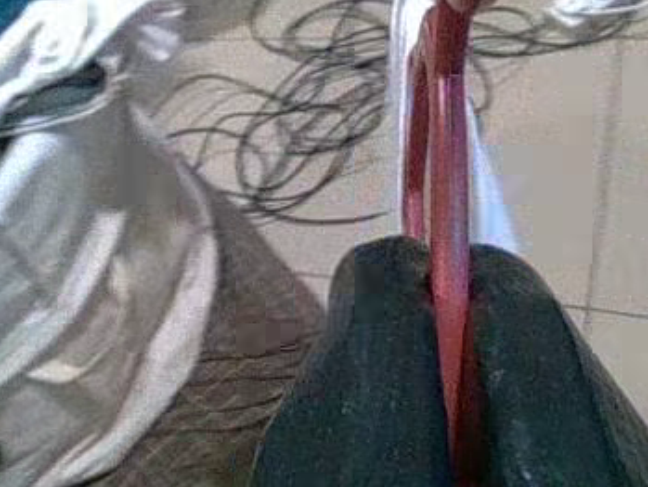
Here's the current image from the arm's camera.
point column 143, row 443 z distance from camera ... 0.62 m
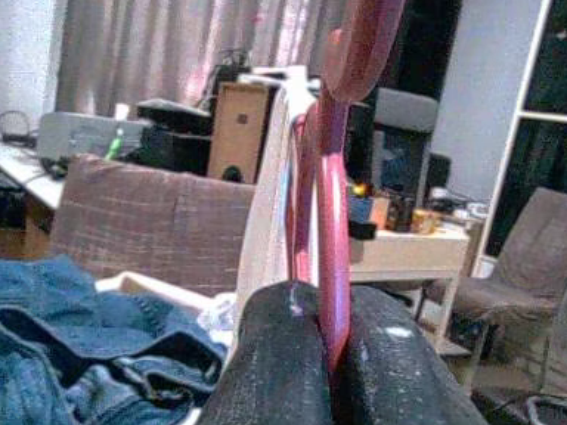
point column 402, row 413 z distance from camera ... 0.06 m
